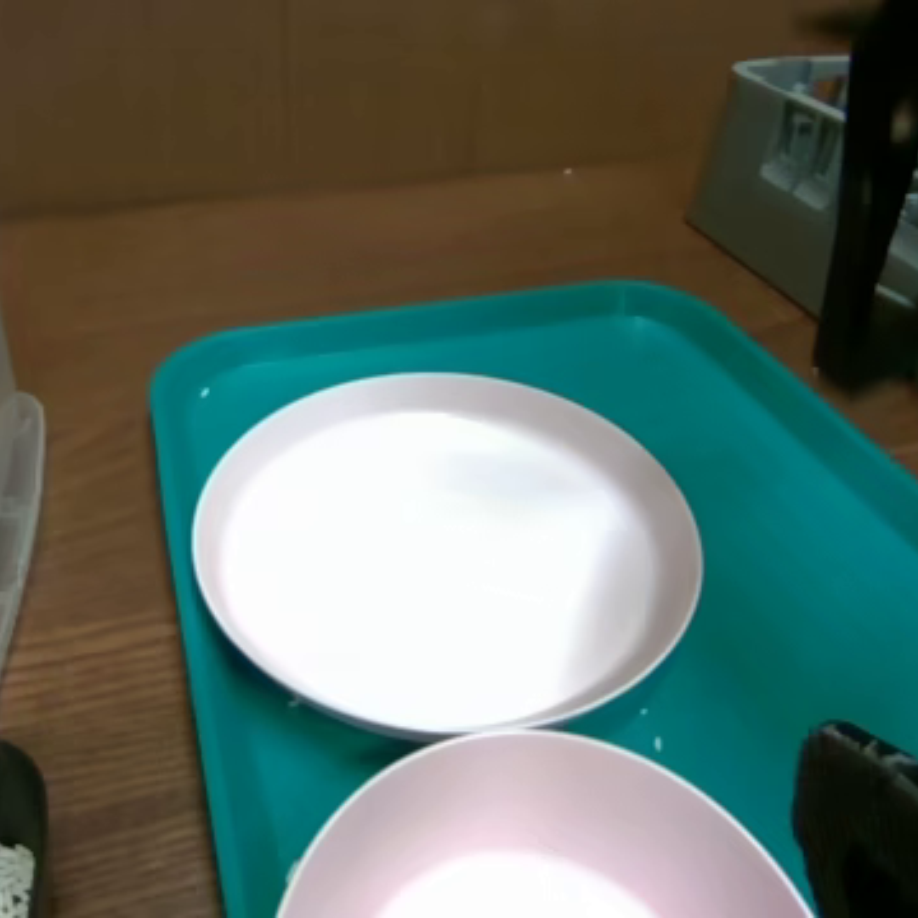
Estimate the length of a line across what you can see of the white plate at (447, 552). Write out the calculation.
True span ~ 18.2 cm
Edge pixels: (195, 555), (699, 555)
Span in pixels = 699 - 195 = 504 px
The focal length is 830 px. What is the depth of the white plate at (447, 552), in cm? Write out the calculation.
Distance = focal length * true span / span in pixels = 830 * 18.2 / 504 = 30.0 cm
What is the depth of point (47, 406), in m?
0.393
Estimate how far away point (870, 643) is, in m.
0.297
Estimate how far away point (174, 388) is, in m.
0.385
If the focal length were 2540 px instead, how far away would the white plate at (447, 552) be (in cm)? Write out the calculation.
Distance = focal length * true span / span in pixels = 2540 * 18.2 / 504 = 91.7 cm
